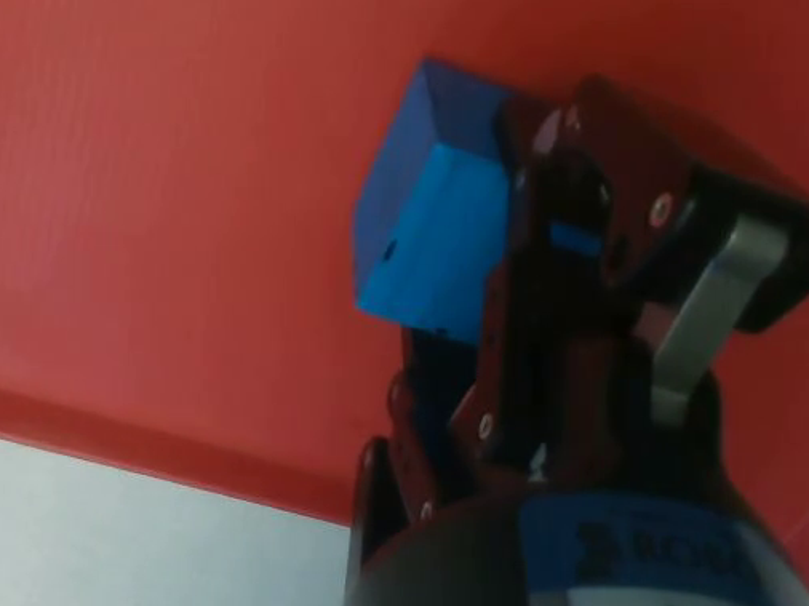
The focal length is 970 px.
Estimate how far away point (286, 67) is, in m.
0.258
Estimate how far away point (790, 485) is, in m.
0.357
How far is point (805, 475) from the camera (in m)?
0.354
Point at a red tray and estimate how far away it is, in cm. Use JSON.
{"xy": [104, 152], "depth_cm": 27.4}
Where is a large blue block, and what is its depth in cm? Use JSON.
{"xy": [432, 208], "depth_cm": 22.1}
